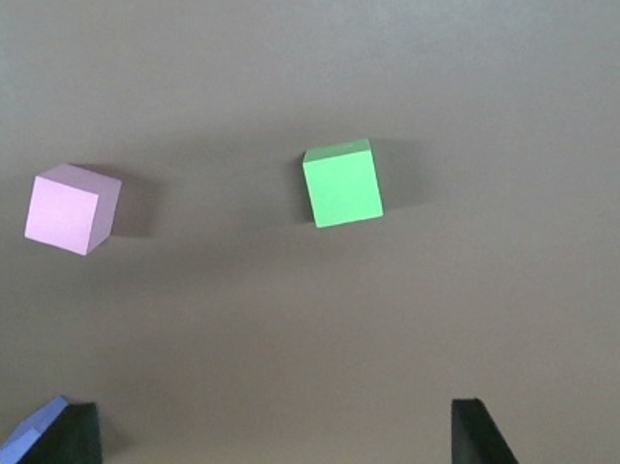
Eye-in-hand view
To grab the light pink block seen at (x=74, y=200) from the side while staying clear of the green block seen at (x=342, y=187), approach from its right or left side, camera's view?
left
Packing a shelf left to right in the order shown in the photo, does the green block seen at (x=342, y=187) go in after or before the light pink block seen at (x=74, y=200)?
after
